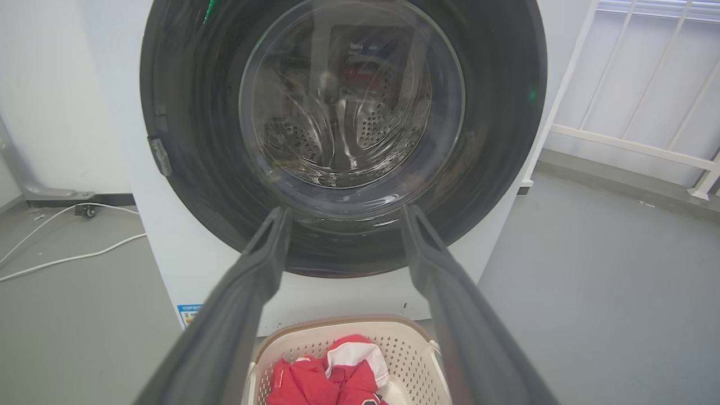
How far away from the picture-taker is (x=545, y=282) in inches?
31.72

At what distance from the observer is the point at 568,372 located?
57.3 centimetres

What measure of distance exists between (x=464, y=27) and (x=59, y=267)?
109.5 cm

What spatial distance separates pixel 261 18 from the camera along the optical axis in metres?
0.293

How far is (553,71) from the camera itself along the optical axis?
14.82 inches

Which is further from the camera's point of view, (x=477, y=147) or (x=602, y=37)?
(x=602, y=37)

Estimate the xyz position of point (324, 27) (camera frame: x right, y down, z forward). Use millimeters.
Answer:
(-39, -199, 324)

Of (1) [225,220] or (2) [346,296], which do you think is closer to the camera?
(1) [225,220]

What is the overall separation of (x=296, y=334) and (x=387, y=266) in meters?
0.193

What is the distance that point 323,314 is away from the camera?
55.5cm

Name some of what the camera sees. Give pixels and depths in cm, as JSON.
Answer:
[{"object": "white rail", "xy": [629, 148], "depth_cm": 142.6}, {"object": "pale wall", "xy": [57, 84], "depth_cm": 75.2}]

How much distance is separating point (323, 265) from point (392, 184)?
17.3cm

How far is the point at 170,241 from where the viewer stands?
414 mm

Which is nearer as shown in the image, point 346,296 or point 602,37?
point 346,296

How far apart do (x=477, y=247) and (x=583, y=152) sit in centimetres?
158.1

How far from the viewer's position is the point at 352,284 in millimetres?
524

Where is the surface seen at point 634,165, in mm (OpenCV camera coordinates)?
(1524, -163, 1452)

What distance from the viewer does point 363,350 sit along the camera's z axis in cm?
48.0
